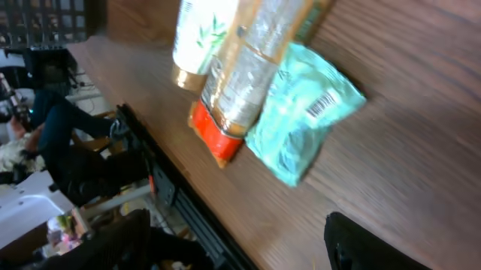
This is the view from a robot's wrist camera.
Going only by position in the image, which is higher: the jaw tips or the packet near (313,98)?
The packet near (313,98).
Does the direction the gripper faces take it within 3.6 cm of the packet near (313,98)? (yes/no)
No.
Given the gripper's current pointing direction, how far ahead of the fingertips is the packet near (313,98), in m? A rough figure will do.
0.13 m.
